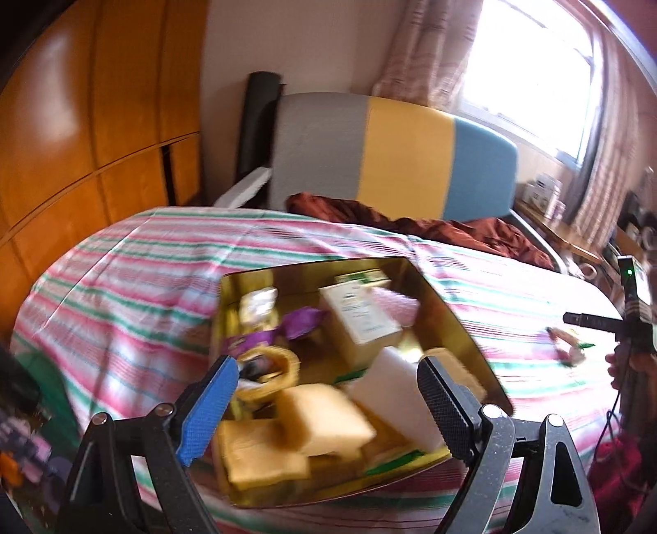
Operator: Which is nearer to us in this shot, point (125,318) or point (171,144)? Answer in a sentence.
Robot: The closer one is point (125,318).
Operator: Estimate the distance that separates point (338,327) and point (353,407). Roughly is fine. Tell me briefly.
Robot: 0.10 m
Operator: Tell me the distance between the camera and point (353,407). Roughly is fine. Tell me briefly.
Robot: Maybe 0.20 m.
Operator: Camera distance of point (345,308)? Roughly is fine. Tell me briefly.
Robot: About 0.28 m from the camera.
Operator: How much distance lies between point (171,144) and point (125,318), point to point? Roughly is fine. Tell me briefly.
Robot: 0.97 m or so.
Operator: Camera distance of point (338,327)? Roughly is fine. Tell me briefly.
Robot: Estimated at 0.28 m.
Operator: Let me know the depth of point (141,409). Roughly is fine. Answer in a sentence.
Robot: I'd say 0.20 m.
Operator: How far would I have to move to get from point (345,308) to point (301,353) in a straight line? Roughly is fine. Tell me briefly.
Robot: Just about 0.08 m.
